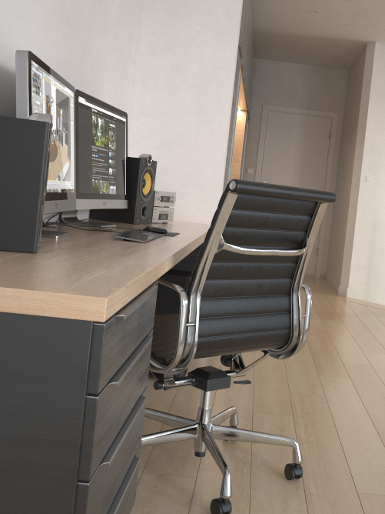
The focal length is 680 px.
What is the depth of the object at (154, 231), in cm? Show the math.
Edge pixels: (129, 230), (175, 236)
Physical size ~ 19.8 cm
Size in the image = sqrt((175 - 129)**2 + (236 - 230)**2) = 46 px
Depth = focal length * physical size / size in the image = 680 * 19.8 / 46 = 292.7 cm
